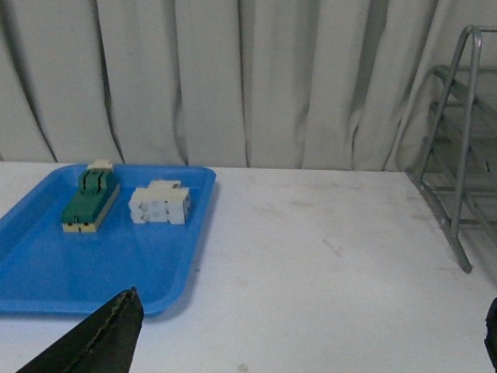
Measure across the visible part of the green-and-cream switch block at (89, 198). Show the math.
Actual size ≈ 5.5 cm
Edge pixels: (76, 192), (109, 208)
Size in the image = √((109 - 76)² + (208 - 192)²) = 37 px
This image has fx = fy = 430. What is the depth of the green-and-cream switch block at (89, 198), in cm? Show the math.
Depth = focal length · actual size / size in the image = 430 · 5.5 / 37 = 63.9 cm
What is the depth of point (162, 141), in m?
0.725
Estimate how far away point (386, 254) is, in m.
0.555
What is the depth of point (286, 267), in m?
0.530
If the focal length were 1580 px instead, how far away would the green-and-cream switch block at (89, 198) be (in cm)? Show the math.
Depth = focal length · actual size / size in the image = 1580 · 5.5 / 37 = 234.9 cm
